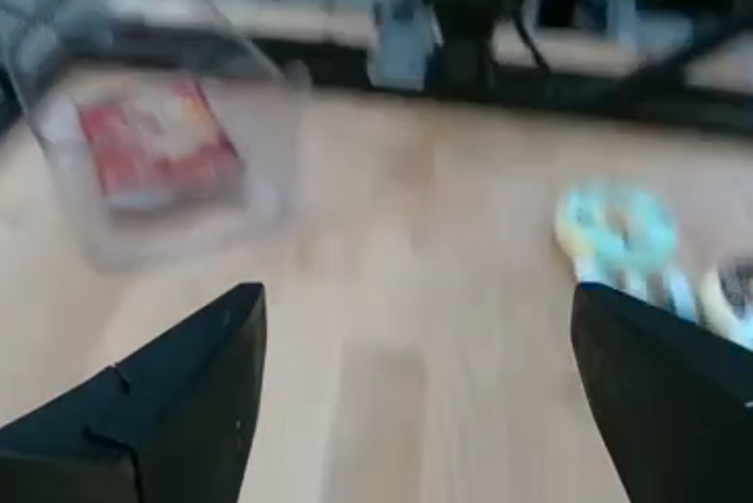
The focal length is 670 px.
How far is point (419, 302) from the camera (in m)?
0.420
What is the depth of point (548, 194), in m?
0.515
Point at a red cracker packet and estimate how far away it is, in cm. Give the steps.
Position in the image: (167, 155)
Edge pixels: (95, 165), (220, 125)
Span in the image = sqrt((220 - 95)^2 + (165 - 125)^2) = 131 px
Actual span: about 9.0 cm
Depth = focal length * actual span / span in the image = 670 * 9.0 / 131 = 46.0 cm
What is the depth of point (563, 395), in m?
0.372
